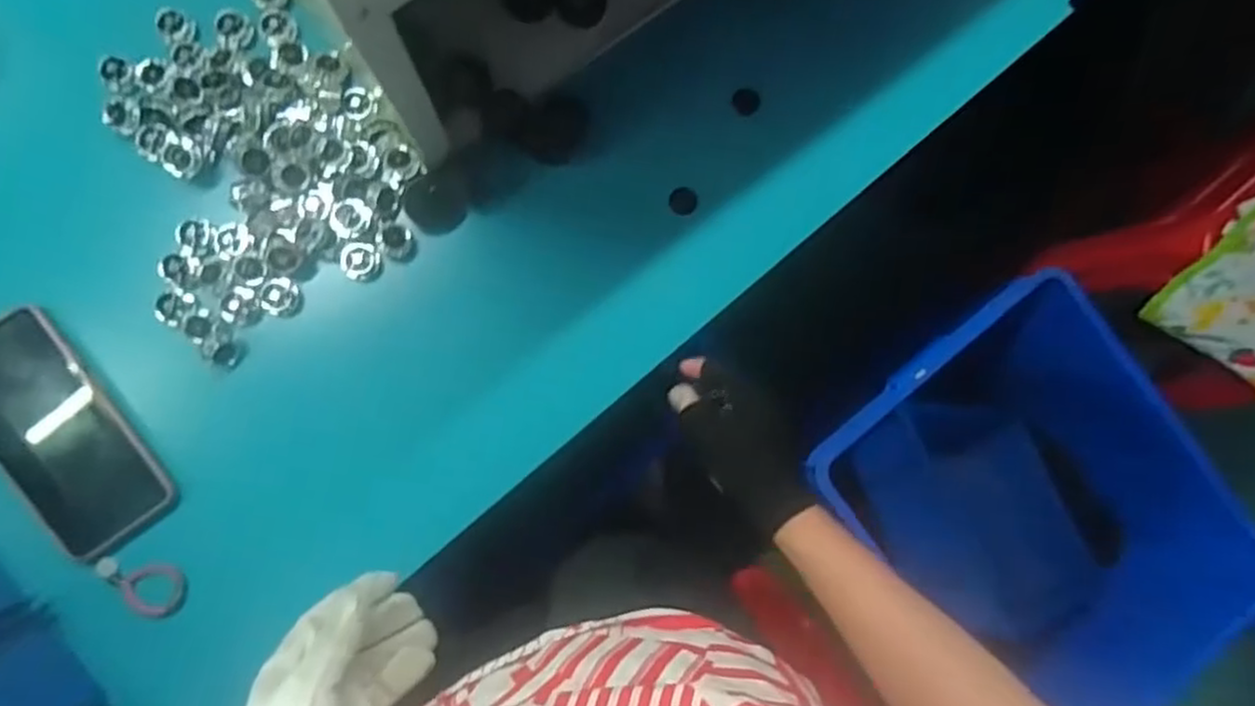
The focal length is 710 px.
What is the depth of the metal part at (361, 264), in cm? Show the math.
Edge pixels: (339, 262), (383, 262)
Real size ≈ 3.2 cm
Size in pixels = 383 − 339 = 44 px
Distance = focal length × real size / size in pixels = 710 × 3.2 / 44 = 51.6 cm
